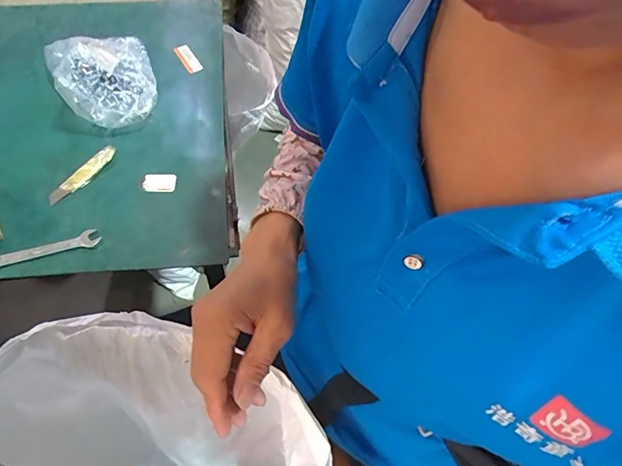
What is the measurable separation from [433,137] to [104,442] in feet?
2.037

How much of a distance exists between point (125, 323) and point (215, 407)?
0.205m

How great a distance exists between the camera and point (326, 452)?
1.260ft

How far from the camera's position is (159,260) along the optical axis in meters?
0.511

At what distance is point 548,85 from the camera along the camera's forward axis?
164 mm

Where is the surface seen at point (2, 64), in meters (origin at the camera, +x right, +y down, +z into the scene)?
(-0.531, -0.291, 0.704)

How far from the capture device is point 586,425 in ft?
0.693

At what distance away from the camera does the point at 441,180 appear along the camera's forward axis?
213 mm

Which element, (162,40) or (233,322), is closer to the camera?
(233,322)

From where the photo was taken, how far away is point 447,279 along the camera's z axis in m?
0.233

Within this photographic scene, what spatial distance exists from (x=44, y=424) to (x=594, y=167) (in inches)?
22.04

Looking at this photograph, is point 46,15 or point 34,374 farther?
point 46,15

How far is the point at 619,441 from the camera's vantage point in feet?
0.666

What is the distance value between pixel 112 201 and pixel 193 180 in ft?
0.358

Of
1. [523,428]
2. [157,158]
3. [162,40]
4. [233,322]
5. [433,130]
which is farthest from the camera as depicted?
[162,40]

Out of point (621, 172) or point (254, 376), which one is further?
point (254, 376)

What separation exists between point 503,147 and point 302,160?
0.240 metres

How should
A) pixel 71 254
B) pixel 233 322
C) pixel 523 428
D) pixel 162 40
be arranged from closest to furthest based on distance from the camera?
pixel 523 428 → pixel 233 322 → pixel 71 254 → pixel 162 40

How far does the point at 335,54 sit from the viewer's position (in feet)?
0.870

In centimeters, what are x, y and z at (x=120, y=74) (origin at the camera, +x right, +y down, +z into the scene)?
(-30.5, -25.4, 67.1)

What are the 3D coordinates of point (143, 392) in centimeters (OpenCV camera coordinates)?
(-17.7, 17.0, 44.6)

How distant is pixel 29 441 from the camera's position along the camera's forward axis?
1.495 ft

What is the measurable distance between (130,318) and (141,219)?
146 millimetres
